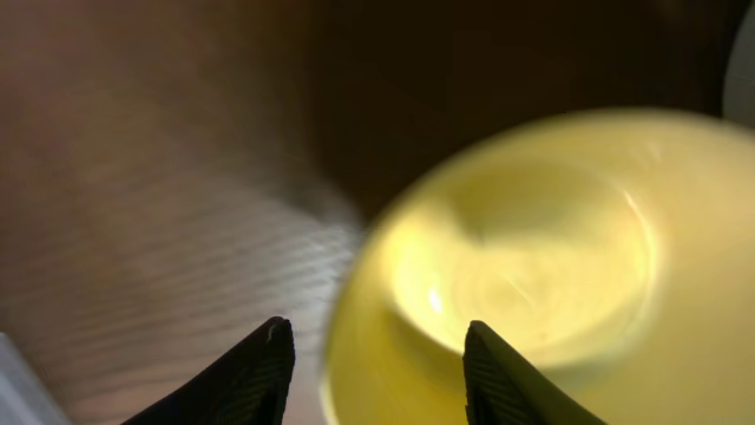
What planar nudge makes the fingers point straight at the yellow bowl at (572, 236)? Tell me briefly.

I'd say 58 millimetres to the right and 18 millimetres up.

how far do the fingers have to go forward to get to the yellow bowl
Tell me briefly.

Something like 26 millimetres.

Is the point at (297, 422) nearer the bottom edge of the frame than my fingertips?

Yes.

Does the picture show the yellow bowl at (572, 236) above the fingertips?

Yes.

